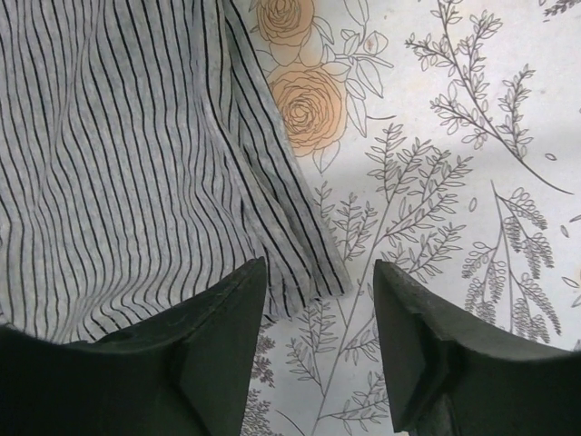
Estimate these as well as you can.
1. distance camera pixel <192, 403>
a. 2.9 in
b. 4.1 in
a
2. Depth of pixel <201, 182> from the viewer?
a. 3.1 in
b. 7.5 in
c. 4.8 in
b
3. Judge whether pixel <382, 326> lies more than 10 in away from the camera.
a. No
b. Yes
a
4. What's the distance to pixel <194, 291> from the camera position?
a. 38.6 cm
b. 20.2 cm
b
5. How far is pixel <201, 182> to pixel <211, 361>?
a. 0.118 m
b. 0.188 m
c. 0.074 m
a
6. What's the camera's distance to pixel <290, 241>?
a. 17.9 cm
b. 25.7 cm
a
